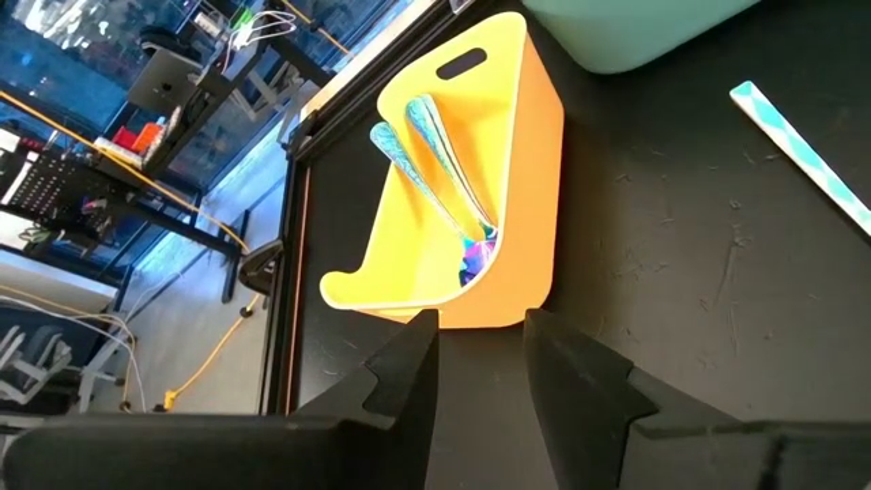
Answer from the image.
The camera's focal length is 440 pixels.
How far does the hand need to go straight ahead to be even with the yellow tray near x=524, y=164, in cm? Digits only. 14
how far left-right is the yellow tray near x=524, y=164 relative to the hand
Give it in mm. right: 35
